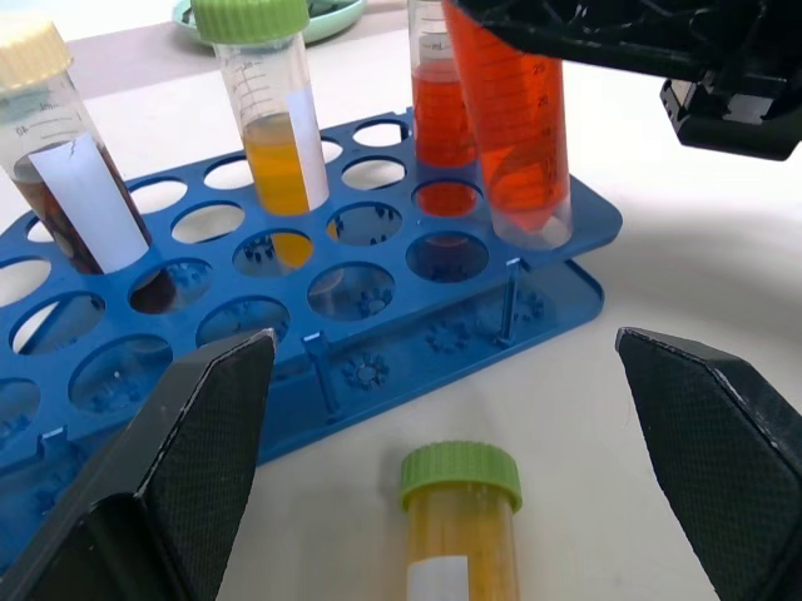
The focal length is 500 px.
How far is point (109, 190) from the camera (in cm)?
16.1
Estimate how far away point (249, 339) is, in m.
0.088
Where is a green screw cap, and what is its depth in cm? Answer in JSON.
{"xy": [441, 462], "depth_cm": 14.7}
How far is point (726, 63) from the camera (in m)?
0.105
